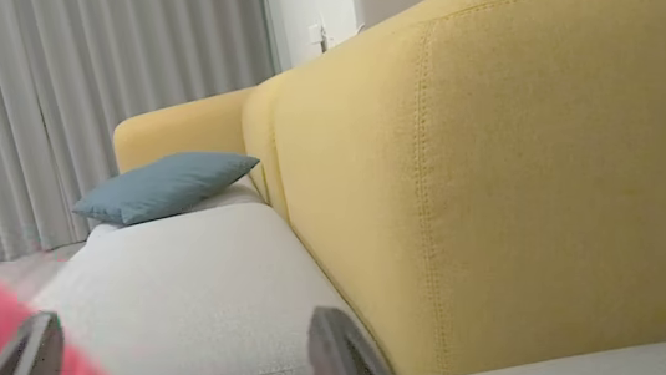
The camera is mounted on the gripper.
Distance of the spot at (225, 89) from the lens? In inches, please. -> Approximately 149.8 in
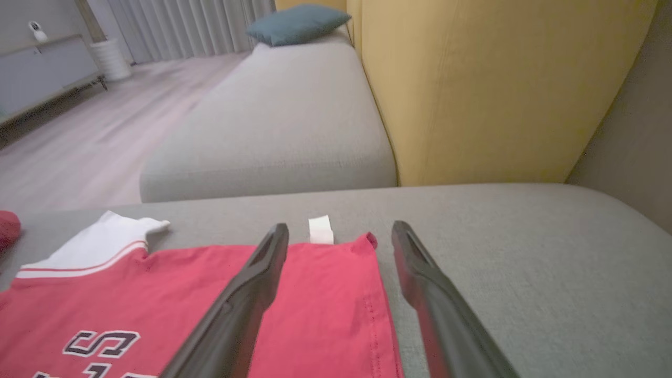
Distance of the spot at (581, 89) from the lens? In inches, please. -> Approximately 14.0 in
